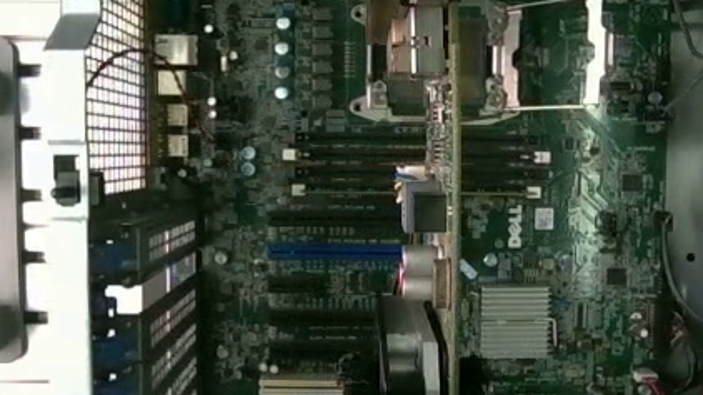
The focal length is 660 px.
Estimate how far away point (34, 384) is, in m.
0.425
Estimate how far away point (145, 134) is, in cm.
36.1
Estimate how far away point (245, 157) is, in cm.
39.1
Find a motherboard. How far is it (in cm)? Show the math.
Position in the image: (302, 145)
Edges: (180, 172), (663, 172)
Size in the image = 663 − 180 = 483 px
Actual size ≈ 29.5 cm
Distance from the camera = focal length × actual size ÷ size in the image = 660 × 29.5 ÷ 483 = 40.3 cm
